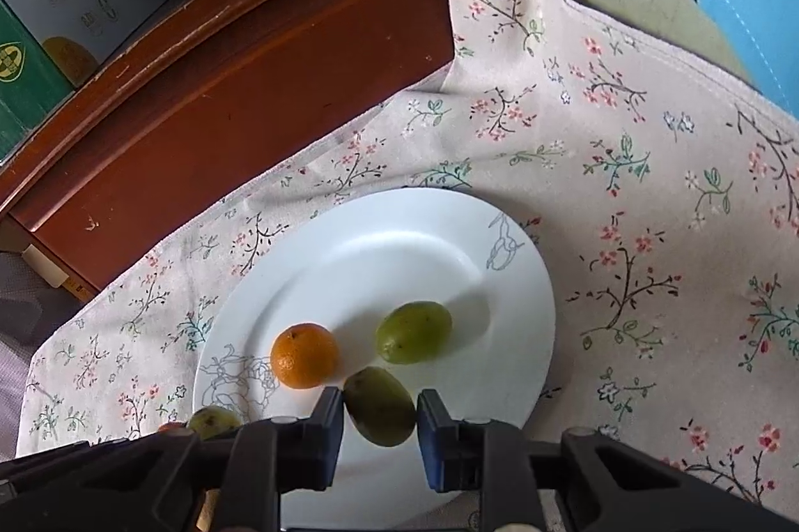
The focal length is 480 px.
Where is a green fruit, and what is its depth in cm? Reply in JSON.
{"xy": [413, 332], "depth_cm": 21.2}
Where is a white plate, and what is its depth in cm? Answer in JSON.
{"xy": [374, 254], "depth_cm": 28.4}
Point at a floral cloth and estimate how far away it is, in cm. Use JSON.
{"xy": [719, 254], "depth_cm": 18.2}
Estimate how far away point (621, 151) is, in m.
0.24
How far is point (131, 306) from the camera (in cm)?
38.5
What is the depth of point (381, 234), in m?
0.29
